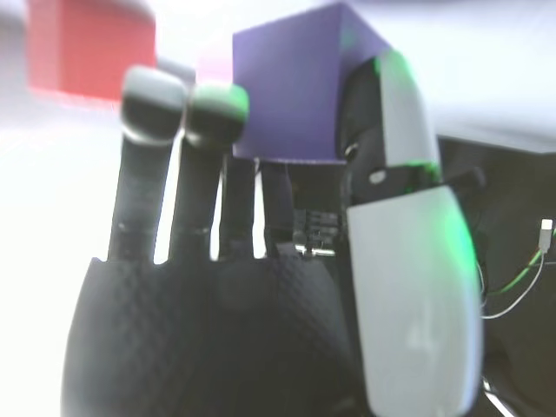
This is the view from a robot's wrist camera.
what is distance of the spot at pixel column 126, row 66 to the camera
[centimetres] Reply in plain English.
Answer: Measured from the camera, the spot at pixel column 126, row 66 is 19.6 centimetres away.
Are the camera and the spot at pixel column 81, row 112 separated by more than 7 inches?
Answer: yes
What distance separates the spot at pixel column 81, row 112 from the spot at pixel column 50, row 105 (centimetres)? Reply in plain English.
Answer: The spot at pixel column 50, row 105 lies at a distance from the spot at pixel column 81, row 112 of about 3.5 centimetres.
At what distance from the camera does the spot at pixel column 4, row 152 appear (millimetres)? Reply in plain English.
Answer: The spot at pixel column 4, row 152 is at a depth of 342 millimetres.
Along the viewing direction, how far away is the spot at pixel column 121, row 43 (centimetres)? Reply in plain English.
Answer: Seen from the camera, the spot at pixel column 121, row 43 lies at a depth of 19.2 centimetres.
